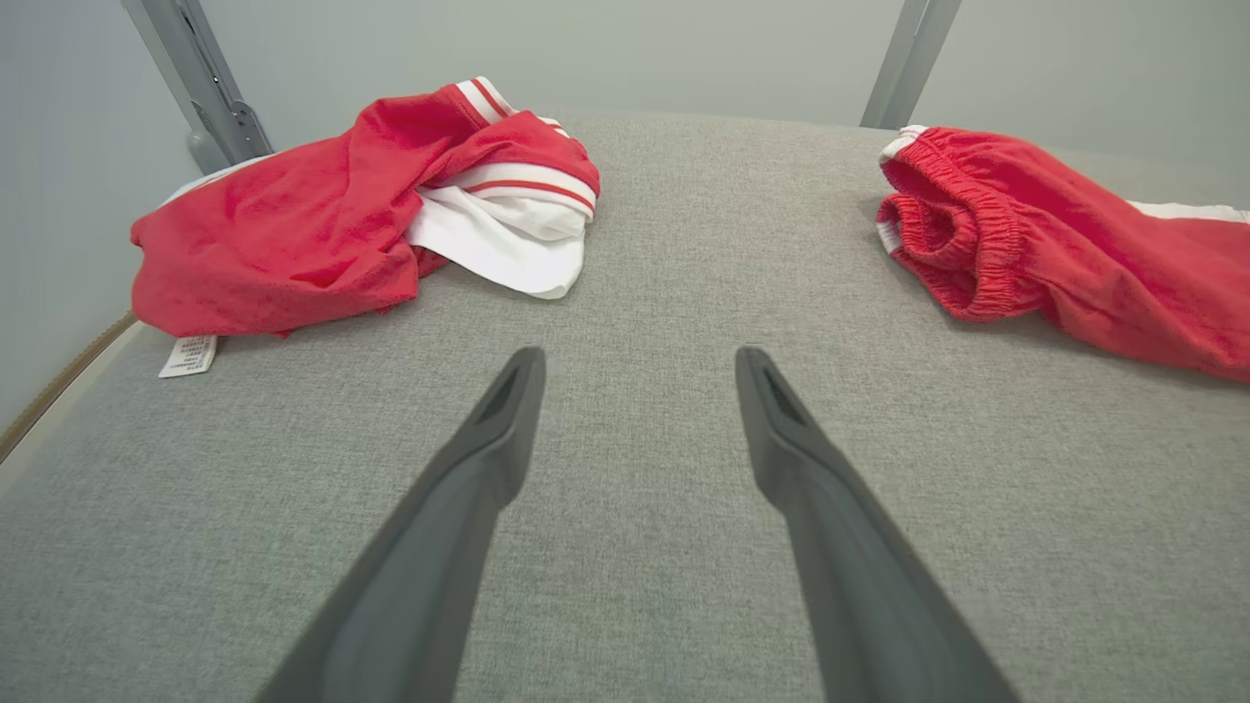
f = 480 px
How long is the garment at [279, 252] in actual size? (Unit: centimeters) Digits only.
23.9
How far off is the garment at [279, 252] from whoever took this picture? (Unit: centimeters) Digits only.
23.4
